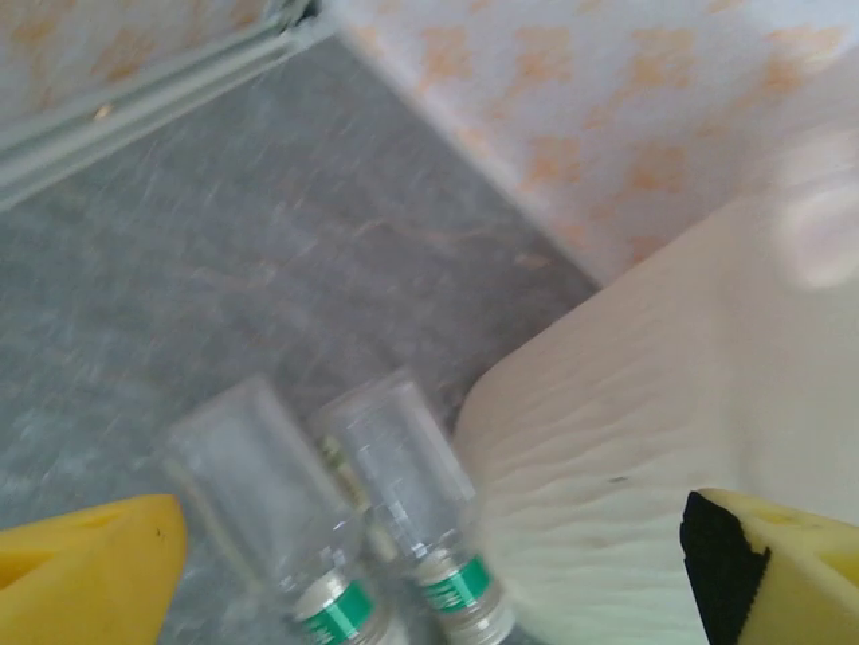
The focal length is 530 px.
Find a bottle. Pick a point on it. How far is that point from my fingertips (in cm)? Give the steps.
Where the fingertips would meet: at (429, 519), depth ≈ 9.4 cm
Bottle: at (383, 429), depth ≈ 28.0 cm
Ahead = object depth - fingertip depth = 28.0 - 9.4 = 18.6 cm
Right of the fingertips ≈ -2.2 cm
Down from the fingertips ≈ 2.1 cm
Distance = √(ahead² + right² + down²) = √(18.6² + (-2.2)² + 2.1²) = 18.8 cm
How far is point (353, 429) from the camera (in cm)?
27.3
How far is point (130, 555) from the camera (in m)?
0.080
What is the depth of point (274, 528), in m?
0.243
